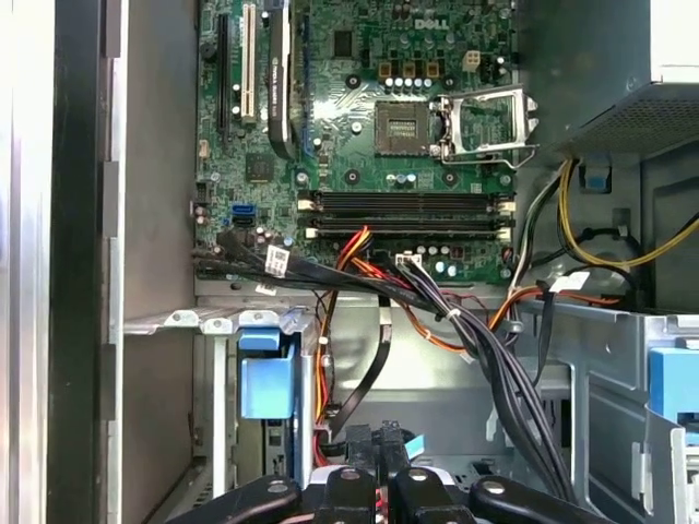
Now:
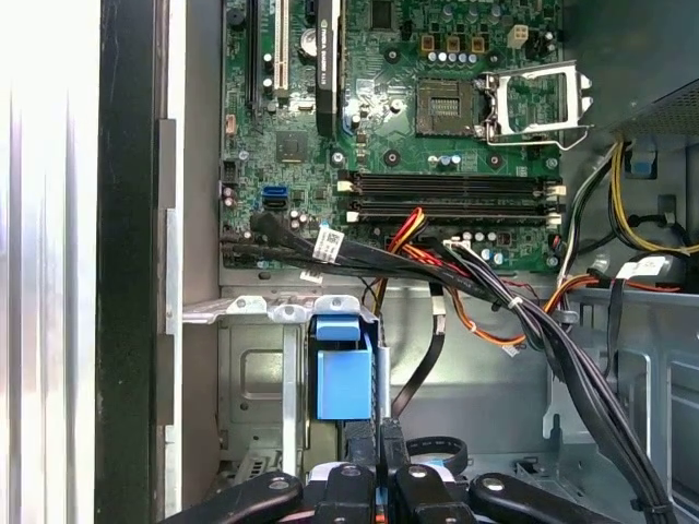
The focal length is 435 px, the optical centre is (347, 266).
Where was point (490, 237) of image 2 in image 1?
[443, 251]
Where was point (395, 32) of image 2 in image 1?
[356, 59]
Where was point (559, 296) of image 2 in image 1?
[508, 306]
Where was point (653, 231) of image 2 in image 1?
[607, 244]
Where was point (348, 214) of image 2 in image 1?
[308, 230]
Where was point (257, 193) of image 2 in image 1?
[227, 211]
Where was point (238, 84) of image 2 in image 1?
[211, 111]
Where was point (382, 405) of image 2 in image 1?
[304, 406]
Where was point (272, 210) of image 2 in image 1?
[241, 226]
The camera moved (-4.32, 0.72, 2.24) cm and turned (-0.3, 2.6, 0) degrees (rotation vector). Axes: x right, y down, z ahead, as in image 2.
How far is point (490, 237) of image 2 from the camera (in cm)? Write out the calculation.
Same point in image 1: (443, 251)
Lens distortion: small
Corrected for the turn = (443, 251) rotated by (0.3, -2.6, 0) degrees = (423, 249)
Parallax in x = 423 - 490 = -67 px
Pixels from centre = 423 - 347 = 76 px
Depth = (focal length × move right - pixels from centre × move ahead) / parallax = (435 × (-4.32) - 76 × 2.24) / (-67) = (-1879.2 - 170.24) / (-67) = -2049.44 / (-67) = 30.6 cm
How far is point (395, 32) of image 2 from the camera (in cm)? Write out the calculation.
Same point in image 1: (356, 59)
Lens distortion: small
Corrected for the turn = (356, 59) rotated by (0.3, -2.6, 0) degrees = (336, 56)
Parallax in x = 336 - 395 = -59 px
Pixels from centre = 336 - 347 = -11 px
Depth = (focal length × move right - pixels from centre × move ahead) / parallax = (435 × (-4.32) - (-11) × 2.24) / (-59) = (-1879.2 - (-24.64)) / (-59) = -1854.56 / (-59) = 31.4 cm
